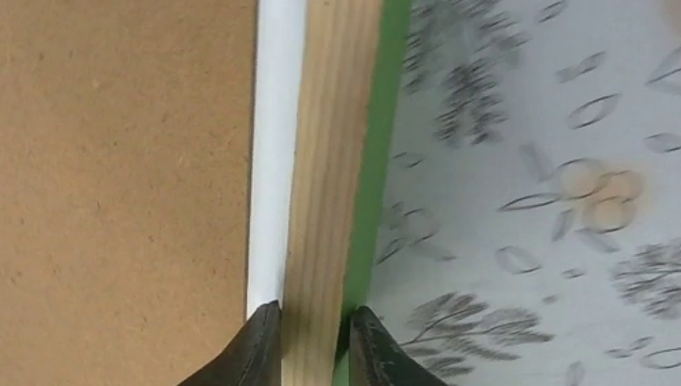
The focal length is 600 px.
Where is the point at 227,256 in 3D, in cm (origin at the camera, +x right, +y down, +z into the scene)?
(-3.1, 1.7, 16.2)

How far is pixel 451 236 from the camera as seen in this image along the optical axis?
14.1 cm

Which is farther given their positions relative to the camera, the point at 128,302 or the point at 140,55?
the point at 128,302

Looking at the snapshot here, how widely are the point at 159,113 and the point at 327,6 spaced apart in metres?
0.058

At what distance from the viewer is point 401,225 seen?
14.5cm

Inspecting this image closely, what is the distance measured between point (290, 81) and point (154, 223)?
2.37 inches

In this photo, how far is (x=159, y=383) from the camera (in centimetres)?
18.4

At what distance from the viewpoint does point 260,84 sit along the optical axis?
0.144 metres

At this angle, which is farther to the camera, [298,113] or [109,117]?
[109,117]

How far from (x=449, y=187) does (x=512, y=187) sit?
0.046ft

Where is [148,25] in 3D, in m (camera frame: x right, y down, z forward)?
(-0.048, -0.042, 0.151)

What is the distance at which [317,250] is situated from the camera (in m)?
0.136

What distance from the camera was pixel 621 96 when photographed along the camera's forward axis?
12.0 cm

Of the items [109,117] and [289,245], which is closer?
[289,245]

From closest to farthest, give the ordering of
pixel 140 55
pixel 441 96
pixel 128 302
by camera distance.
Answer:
pixel 441 96 < pixel 140 55 < pixel 128 302

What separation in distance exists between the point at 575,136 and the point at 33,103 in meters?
0.145

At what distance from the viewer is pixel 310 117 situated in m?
0.130

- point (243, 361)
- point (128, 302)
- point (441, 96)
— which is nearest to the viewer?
point (243, 361)

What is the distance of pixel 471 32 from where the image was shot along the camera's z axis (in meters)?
0.127

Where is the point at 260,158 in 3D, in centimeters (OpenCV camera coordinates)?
(-2.0, -0.8, 14.9)

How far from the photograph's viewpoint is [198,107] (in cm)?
15.2

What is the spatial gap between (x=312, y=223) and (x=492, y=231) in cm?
4.1

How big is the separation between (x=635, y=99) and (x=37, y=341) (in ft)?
0.638
